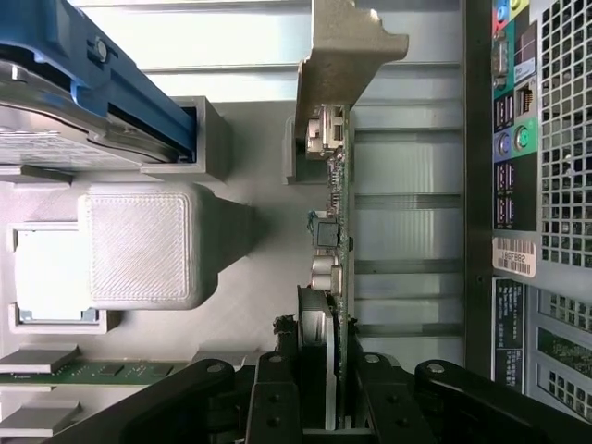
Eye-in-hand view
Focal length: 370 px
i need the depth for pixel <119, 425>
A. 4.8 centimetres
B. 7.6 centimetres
B
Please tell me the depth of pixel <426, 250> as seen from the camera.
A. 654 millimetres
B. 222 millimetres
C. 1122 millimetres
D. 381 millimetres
B
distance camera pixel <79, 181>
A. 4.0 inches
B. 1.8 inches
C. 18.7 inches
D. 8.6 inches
D
